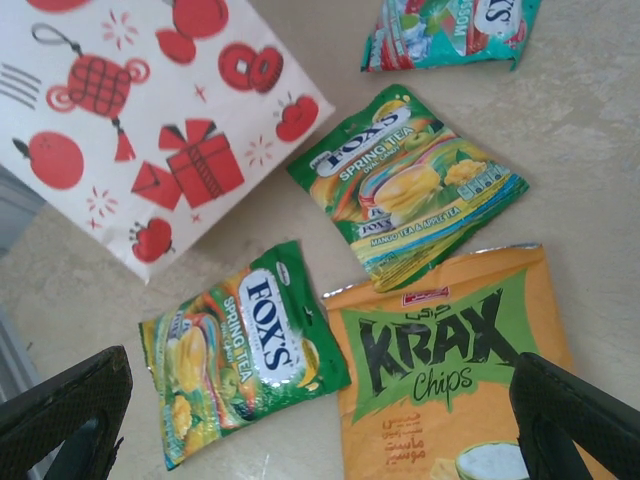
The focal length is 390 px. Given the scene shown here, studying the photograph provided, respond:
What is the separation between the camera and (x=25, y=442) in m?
0.06

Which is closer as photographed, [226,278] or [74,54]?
[74,54]

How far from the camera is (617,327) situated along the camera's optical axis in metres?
0.23

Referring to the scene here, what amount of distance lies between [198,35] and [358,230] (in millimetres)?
182

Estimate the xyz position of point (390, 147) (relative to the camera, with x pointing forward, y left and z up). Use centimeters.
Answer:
(32.9, -6.1, 7.5)

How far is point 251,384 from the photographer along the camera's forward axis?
11.50 inches

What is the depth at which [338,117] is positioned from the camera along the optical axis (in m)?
0.41

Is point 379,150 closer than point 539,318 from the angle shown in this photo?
No

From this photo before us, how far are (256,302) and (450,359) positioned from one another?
155 millimetres

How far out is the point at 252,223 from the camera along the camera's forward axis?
396 millimetres

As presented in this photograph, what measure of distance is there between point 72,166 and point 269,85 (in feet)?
0.50

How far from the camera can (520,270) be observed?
0.25 m

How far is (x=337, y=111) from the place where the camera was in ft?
1.34

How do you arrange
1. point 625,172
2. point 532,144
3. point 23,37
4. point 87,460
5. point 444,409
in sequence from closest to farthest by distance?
1. point 87,460
2. point 444,409
3. point 23,37
4. point 625,172
5. point 532,144

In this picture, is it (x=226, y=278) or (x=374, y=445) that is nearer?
(x=374, y=445)

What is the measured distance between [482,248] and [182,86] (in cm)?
24.7

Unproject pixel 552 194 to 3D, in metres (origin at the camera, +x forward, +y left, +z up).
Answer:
(0.284, -0.170, 0.031)

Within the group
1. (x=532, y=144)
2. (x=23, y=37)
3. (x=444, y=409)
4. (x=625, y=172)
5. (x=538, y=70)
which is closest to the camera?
(x=444, y=409)

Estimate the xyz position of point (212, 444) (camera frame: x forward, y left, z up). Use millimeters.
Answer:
(315, 85, -166)

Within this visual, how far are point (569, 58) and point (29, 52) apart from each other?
40.0cm

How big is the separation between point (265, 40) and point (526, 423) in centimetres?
28.8

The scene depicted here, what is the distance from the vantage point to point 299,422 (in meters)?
0.29

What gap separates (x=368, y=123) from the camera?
1.215 ft
